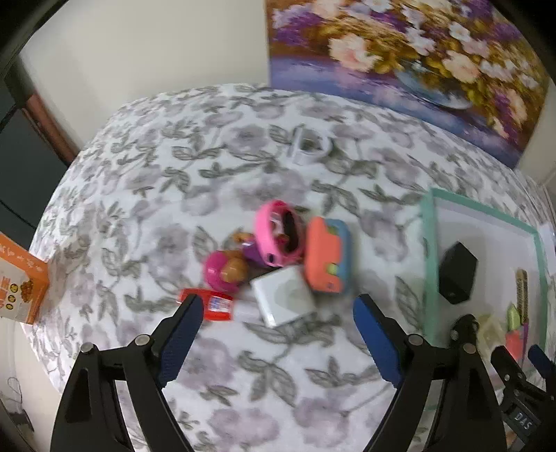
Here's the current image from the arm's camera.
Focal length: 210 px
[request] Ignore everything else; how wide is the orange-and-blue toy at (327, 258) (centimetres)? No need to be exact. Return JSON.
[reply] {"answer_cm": 4}
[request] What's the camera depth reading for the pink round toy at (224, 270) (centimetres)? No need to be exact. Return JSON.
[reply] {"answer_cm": 17}
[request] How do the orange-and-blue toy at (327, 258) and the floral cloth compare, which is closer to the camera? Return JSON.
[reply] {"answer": "orange-and-blue toy"}
